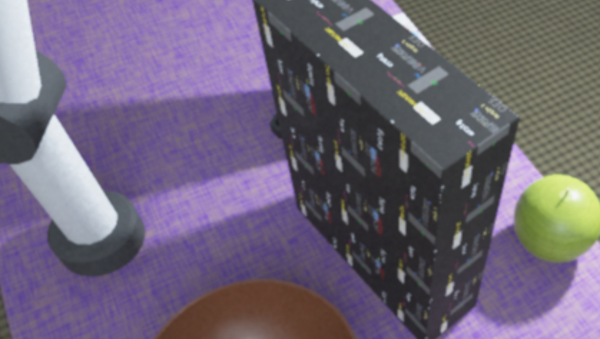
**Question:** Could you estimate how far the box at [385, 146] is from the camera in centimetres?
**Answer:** Estimated at 40.9 cm.

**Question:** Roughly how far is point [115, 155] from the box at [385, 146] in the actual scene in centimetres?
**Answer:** They're about 42.1 cm apart.

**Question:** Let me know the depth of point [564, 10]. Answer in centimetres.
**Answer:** Close to 177.1 cm.

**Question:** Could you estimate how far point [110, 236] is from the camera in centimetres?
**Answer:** Looks like 64.1 cm.

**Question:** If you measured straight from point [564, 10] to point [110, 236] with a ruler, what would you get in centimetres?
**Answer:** roughly 155.2 cm

